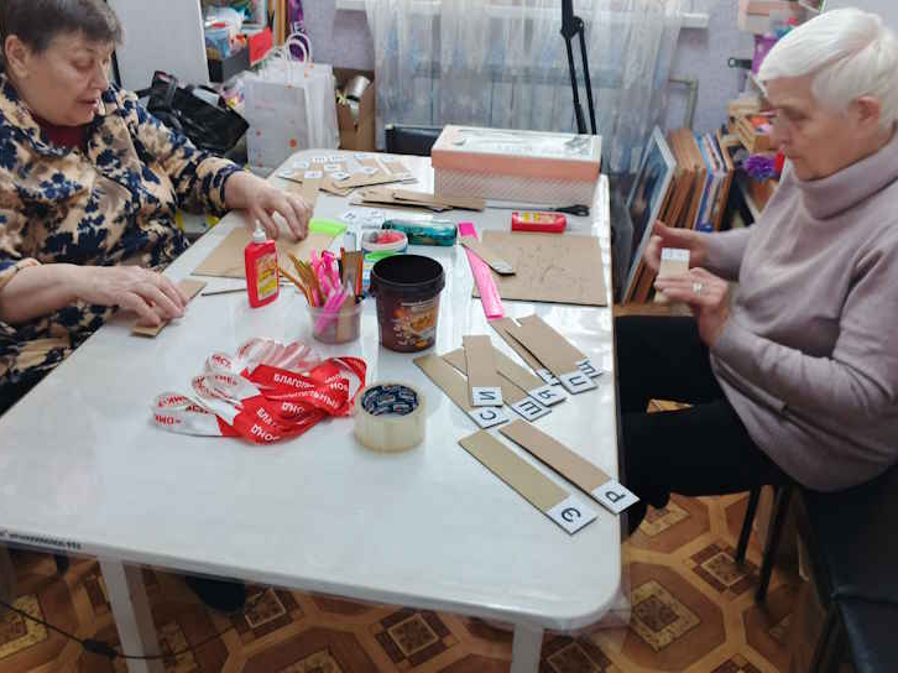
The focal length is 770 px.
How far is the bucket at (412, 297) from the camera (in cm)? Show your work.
Endpoints: (408, 252), (408, 353)
Physical span: about 15.7 cm
Span in pixels = 353 - 252 = 101 px
Depth = focal length * physical span / span in pixels = 770 * 15.7 / 101 = 119.7 cm
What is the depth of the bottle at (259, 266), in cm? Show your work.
Endpoints: (257, 224), (263, 306)
Physical span: about 14.1 cm
Span in pixels = sqrt((263 - 257)^2 + (306 - 224)^2) = 82 px
Depth = focal length * physical span / span in pixels = 770 * 14.1 / 82 = 132.4 cm
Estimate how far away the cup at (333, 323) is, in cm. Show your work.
Endpoints: (309, 312), (362, 312)
Physical span: about 8.4 cm
Span in pixels = 362 - 309 = 53 px
Depth = focal length * physical span / span in pixels = 770 * 8.4 / 53 = 122.0 cm
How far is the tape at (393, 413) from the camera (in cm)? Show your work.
Endpoints: (353, 417), (425, 417)
Physical span: about 9.4 cm
Span in pixels = 425 - 353 = 72 px
Depth = focal length * physical span / span in pixels = 770 * 9.4 / 72 = 100.5 cm
